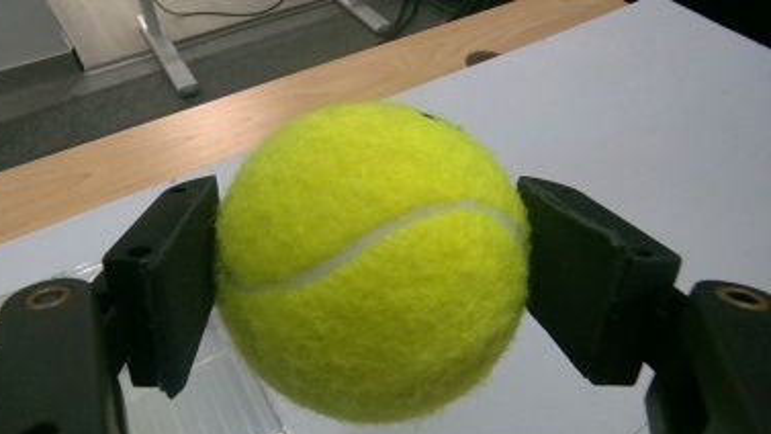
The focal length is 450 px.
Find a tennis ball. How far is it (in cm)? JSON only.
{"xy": [375, 230], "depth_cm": 6.1}
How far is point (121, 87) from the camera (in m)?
1.484
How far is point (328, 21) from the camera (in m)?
1.790
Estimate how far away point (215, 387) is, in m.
0.241
